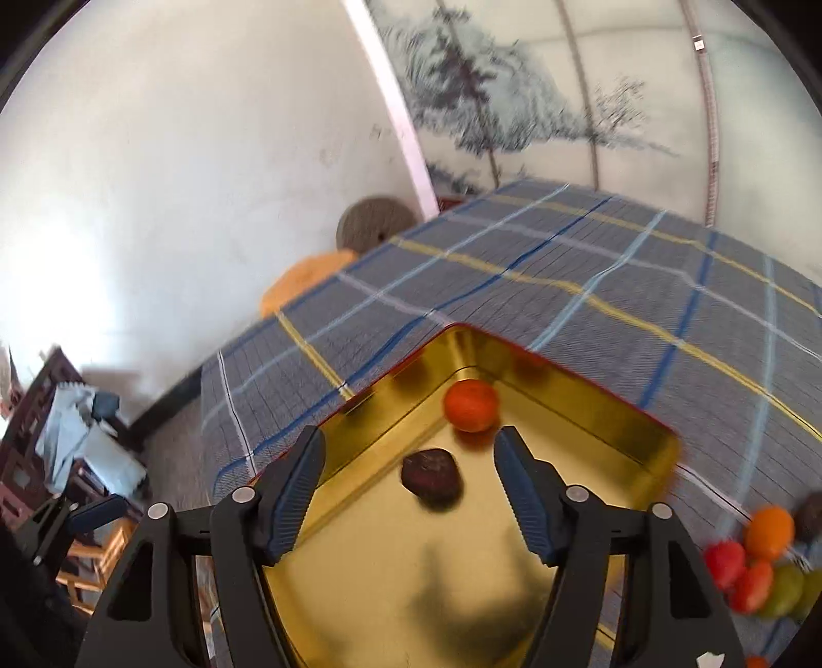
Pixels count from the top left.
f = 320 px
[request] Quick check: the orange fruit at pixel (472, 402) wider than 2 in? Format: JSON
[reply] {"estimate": false}
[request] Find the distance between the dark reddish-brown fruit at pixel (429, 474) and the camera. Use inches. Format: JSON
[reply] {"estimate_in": 6.7}
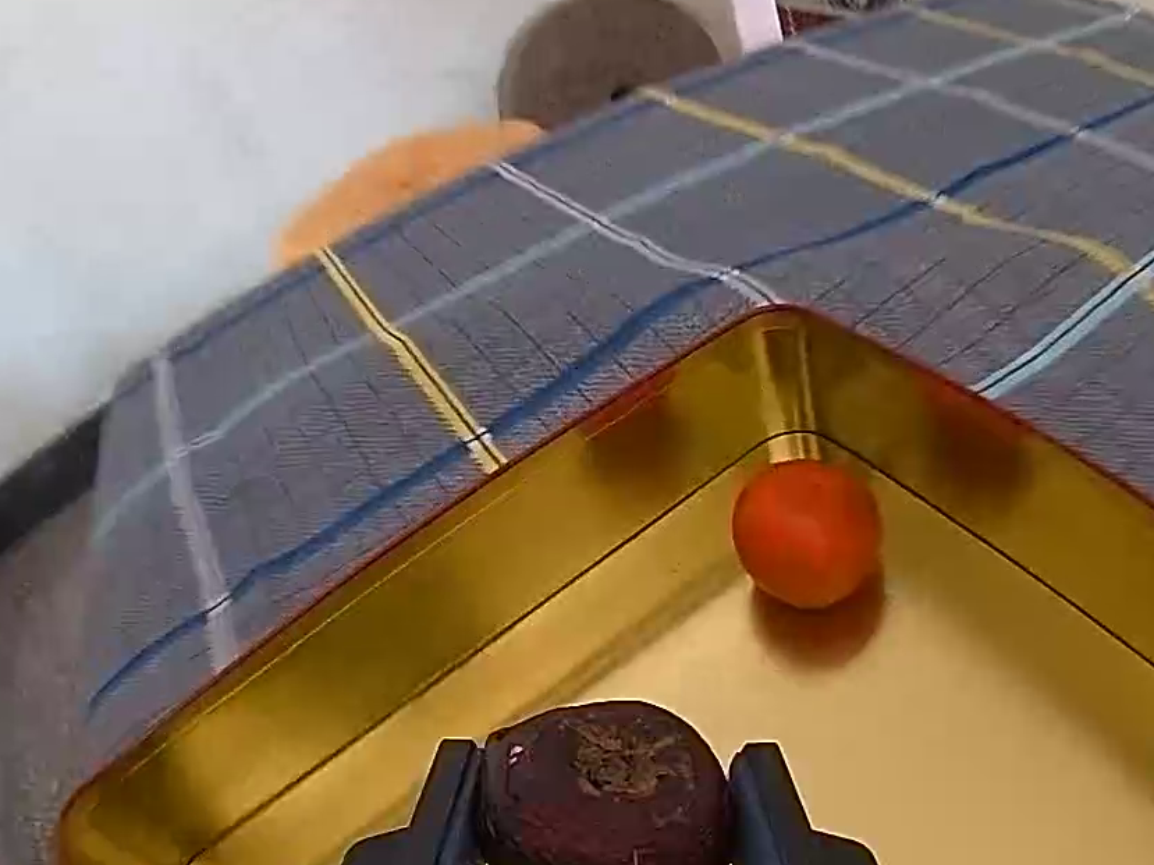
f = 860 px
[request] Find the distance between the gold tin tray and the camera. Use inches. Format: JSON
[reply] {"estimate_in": 6.8}
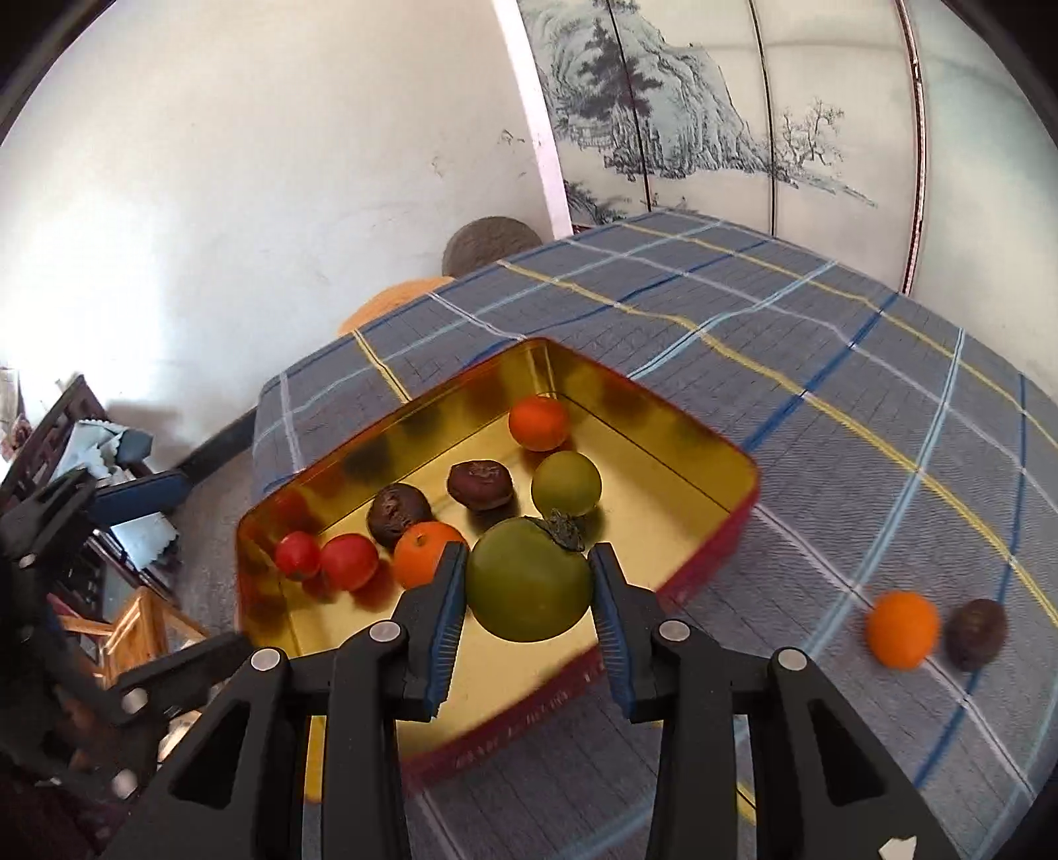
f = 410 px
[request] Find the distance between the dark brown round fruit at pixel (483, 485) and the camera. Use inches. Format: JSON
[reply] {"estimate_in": 8.5}
